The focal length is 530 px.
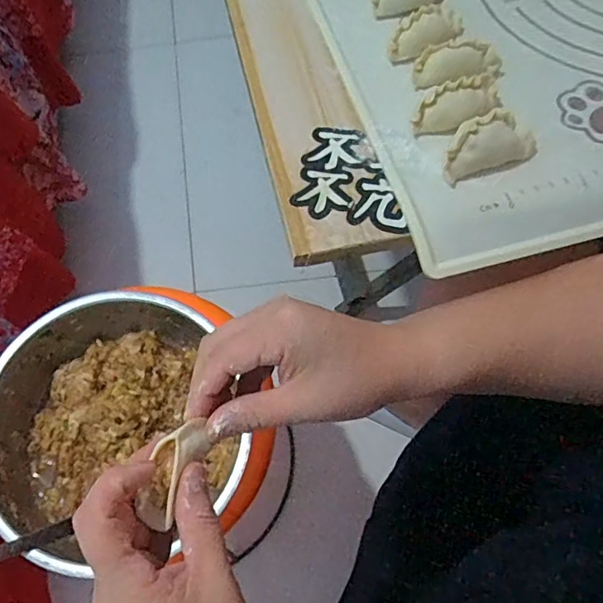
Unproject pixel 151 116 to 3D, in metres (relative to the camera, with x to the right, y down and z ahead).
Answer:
(-0.309, -0.378, 1.048)

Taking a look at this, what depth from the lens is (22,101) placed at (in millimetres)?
765

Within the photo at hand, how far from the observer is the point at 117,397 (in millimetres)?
461

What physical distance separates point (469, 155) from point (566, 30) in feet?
0.488

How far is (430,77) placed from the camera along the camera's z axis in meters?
0.374

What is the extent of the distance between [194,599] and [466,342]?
0.191 metres

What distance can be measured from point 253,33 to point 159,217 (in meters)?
0.612

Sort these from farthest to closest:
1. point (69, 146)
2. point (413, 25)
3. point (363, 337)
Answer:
point (69, 146), point (413, 25), point (363, 337)

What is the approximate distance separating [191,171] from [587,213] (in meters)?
0.778

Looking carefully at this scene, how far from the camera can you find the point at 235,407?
0.281 meters

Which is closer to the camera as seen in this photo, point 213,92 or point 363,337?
point 363,337

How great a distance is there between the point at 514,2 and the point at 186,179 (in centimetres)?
69.0

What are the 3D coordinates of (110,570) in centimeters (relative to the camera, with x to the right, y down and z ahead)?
(-8.2, 11.5, 21.6)

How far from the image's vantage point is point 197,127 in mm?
1023

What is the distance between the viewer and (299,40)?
40.0 cm

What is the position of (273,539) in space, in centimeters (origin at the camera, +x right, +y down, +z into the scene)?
(-4.5, 34.9, 76.9)

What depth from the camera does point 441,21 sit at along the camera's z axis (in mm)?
390

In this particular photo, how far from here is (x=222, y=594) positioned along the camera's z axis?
0.236m

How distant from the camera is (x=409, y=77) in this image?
376 millimetres

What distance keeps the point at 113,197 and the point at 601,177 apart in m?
0.804

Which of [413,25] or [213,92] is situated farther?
[213,92]

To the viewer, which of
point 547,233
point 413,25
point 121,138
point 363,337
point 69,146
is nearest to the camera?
point 363,337

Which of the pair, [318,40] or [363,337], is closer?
[363,337]
